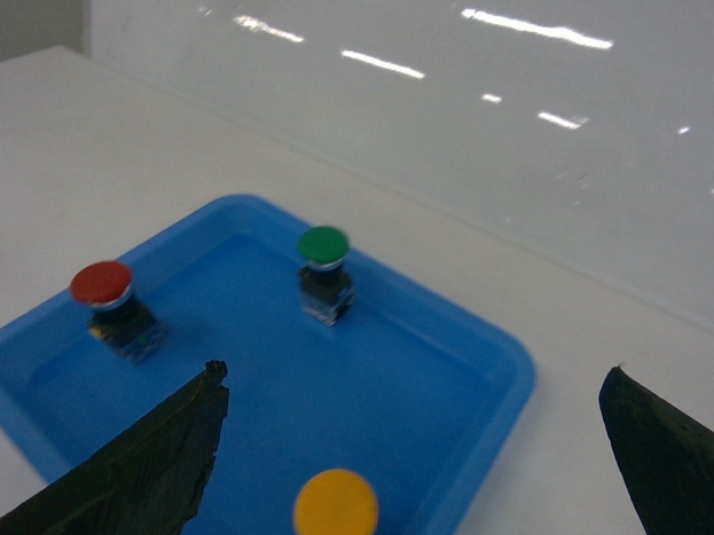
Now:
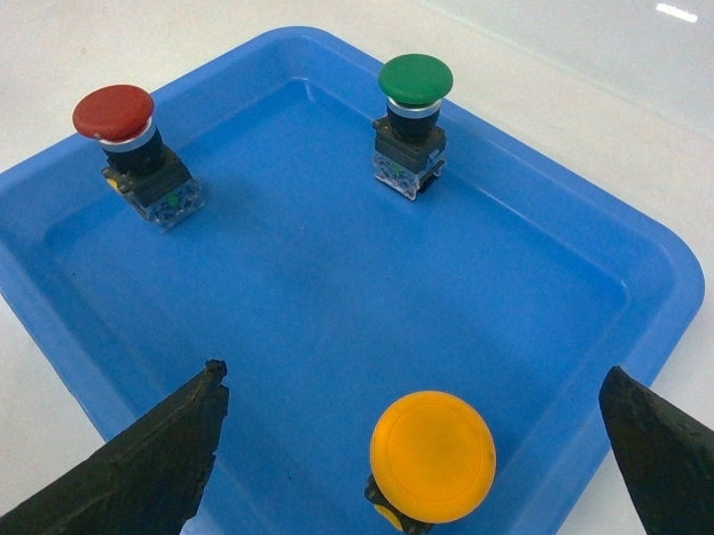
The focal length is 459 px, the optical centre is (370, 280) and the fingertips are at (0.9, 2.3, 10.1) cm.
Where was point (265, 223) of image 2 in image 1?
[216, 352]
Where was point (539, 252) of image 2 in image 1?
[427, 357]
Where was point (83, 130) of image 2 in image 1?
[79, 298]
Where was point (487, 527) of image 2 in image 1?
out of view
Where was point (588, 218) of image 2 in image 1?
[459, 329]
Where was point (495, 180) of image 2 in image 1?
[392, 305]
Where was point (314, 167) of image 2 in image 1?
[254, 303]
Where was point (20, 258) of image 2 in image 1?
[14, 398]
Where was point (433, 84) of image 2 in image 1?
[336, 248]
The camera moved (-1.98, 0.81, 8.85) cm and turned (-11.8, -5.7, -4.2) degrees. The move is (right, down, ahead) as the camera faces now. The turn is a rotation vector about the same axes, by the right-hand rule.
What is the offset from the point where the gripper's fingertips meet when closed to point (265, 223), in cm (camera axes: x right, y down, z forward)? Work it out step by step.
In image 1: (216, 352)
Lens distortion: small
With the camera's turn undone = (216, 352) rotated by (11.8, 5.7, 4.2) degrees = (265, 247)
Parallax in y = 247 - 223 = 24 px
Pixels from centre = 247 - 280 = -33 px
Depth = (focal length * move down - pixels from centre * move ahead) / parallax = (459 * 0.81 - (-33) * 8.85) / 24 = (371.79 - (-292.05)) / 24 = 663.84 / 24 = 27.7 cm
Right of the camera = (x - centre x) * depth / focal length = (265 - 370) * 27.7 / 459 = -6.3 cm
Down from the camera = (y - centre y) * depth / focal length = (223 - 280) * 27.7 / 459 = -3.4 cm
From the fingertips = (right, down, depth) - fingertips = (-6.3, -3.4, 27.7) - (0.9, 2.3, 10.1) = (-7.2, -5.7, 17.6) cm
Between the fingers? no
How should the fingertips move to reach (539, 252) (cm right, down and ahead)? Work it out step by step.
In image 1: (427, 357)
Lens distortion: small
With the camera's turn undone = (427, 357) rotated by (11.8, 5.7, 4.2) degrees = (471, 268)
Parallax in x = 471 - 539 = -68 px
Pixels from centre = 471 - 370 = 101 px
Depth = (focal length * move right - pixels from centre * move ahead) / parallax = (459 * (-1.98) - 101 * 8.85) / (-68) = (-908.82 - 893.85) / (-68) = -1802.67 / (-68) = 26.5 cm
Right of the camera = (x - centre x) * depth / focal length = (539 - 370) * 26.5 / 459 = 9.8 cm
Down from the camera = (y - centre y) * depth / focal length = (252 - 280) * 26.5 / 459 = -1.6 cm
From the fingertips = (right, down, depth) - fingertips = (9.8, -1.6, 26.5) - (0.9, 2.3, 10.1) = (8.9, -3.9, 16.4) cm
Between the fingers? no
